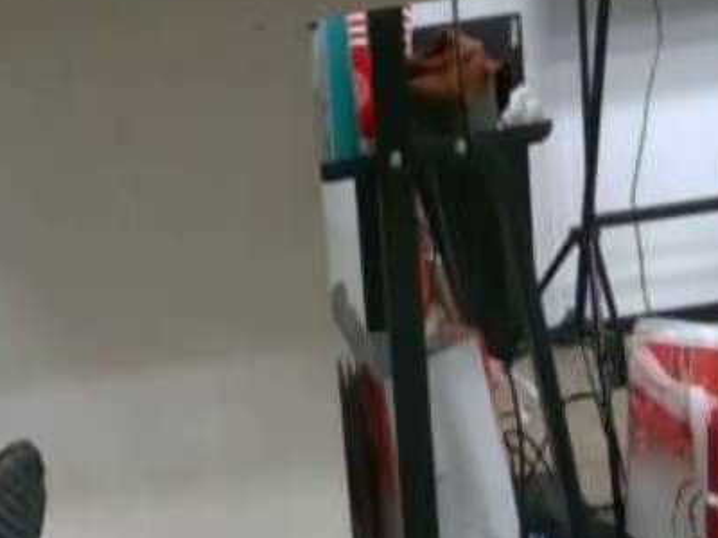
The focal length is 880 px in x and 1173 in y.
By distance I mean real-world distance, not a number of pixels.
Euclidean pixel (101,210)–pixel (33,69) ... 5 in.
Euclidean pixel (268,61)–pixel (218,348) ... 9 in.
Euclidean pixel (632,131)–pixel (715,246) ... 17 in.
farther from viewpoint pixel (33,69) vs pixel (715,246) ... Pixel (715,246).
